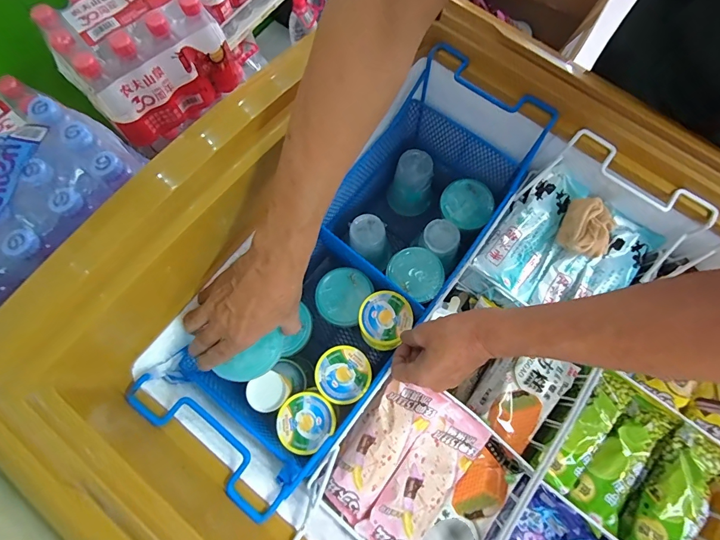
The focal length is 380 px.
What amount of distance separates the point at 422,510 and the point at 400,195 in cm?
48.2

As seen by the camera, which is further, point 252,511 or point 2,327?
point 252,511

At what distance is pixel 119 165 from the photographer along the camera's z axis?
44.5cm

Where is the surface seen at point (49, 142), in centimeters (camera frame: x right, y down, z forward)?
(-36.5, -15.1, 44.9)

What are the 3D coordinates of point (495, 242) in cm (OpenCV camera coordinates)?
(18.9, -3.8, 52.4)

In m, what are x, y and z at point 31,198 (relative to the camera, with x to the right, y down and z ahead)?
(-0.373, -0.082, 0.435)

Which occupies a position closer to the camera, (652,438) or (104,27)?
(652,438)

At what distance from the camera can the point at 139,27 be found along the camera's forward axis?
0.57m

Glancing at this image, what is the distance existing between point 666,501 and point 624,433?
0.272 ft

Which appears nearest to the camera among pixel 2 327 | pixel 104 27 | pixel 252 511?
pixel 2 327

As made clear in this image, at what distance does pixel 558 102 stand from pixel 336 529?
1.906ft

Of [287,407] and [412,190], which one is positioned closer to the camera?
[287,407]

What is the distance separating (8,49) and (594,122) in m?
1.13

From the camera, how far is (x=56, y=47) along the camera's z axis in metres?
0.57

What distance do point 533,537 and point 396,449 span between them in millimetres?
213

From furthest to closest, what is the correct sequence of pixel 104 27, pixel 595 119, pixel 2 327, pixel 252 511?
pixel 104 27 > pixel 595 119 > pixel 252 511 > pixel 2 327

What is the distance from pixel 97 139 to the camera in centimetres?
46.6

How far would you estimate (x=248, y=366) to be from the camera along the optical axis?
44.5 centimetres

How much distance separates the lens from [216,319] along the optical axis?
1.247 ft

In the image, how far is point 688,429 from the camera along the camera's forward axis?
0.48m

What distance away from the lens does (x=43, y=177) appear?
440mm

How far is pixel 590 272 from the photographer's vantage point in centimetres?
51.6

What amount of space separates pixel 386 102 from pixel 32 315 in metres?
0.35
